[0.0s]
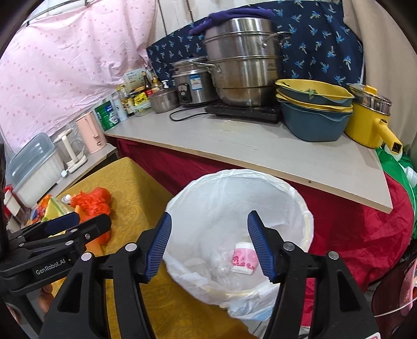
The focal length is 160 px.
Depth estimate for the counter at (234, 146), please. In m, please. 0.400 m.
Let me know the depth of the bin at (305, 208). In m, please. 0.232 m.
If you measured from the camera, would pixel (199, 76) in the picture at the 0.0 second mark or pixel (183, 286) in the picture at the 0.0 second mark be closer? Pixel (183, 286) in the picture at the 0.0 second mark.
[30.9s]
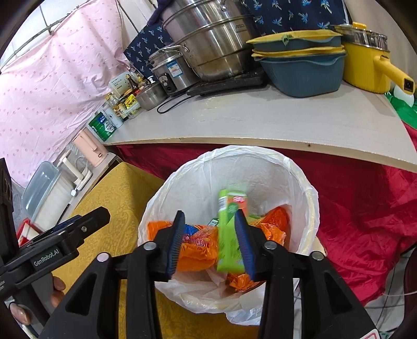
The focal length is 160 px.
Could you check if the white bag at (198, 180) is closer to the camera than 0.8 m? Yes.
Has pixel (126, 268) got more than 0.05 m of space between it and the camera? Yes.
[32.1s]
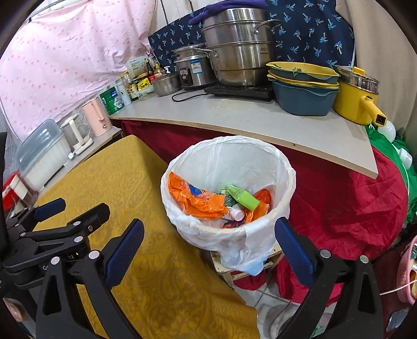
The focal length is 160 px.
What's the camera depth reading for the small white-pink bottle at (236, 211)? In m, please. 0.345 m.
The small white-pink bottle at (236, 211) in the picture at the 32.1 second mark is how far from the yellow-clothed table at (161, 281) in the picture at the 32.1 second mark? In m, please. 0.214 m.
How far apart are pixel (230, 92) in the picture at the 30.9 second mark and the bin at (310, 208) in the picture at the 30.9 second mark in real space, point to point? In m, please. 0.421 m.
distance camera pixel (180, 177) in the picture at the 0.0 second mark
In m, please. 0.779 m.
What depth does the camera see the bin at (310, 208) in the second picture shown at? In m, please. 0.151 m.
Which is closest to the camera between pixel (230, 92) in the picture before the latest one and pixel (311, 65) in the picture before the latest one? Pixel (311, 65) in the picture before the latest one.
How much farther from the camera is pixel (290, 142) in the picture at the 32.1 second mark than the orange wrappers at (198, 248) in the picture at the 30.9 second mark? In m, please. 0.081 m.
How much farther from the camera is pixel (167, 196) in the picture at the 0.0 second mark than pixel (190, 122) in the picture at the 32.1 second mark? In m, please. 0.262 m.
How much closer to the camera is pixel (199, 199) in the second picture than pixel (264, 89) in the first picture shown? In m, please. 0.118 m.
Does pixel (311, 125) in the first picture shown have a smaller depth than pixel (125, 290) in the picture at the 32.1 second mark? No.
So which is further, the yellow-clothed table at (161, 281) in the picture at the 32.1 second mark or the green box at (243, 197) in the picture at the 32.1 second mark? The green box.
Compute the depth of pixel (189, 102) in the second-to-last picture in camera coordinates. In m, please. 0.545 m.
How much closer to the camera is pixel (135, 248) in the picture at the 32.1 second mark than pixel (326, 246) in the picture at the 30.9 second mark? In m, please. 0.361 m.
